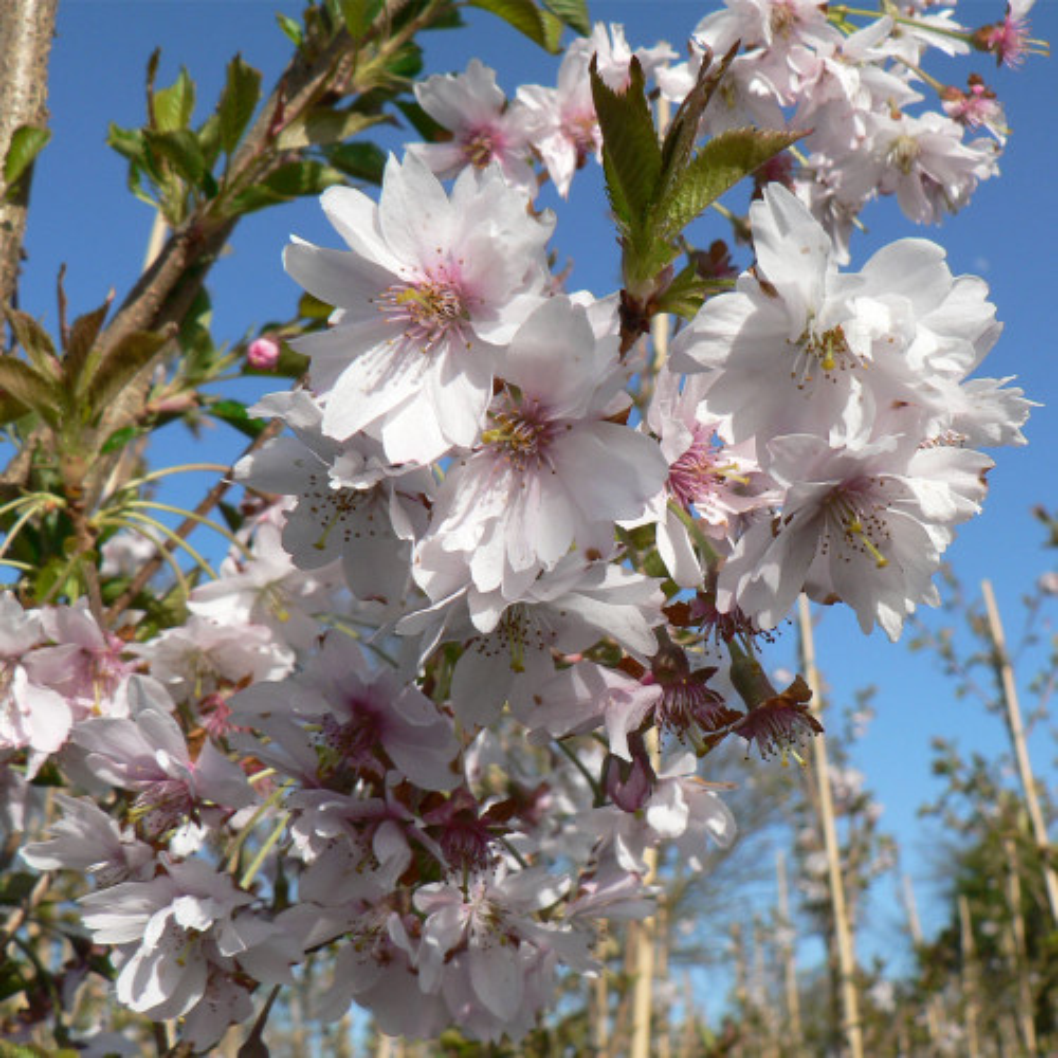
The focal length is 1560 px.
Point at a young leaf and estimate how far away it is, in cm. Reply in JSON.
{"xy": [627, 144], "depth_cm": 22.2}
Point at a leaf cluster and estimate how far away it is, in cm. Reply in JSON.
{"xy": [669, 180], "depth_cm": 22.5}
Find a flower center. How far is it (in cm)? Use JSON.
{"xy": [426, 309], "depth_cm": 24.1}
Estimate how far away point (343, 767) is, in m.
0.266
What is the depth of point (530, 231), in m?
0.227
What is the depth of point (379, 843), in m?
0.258
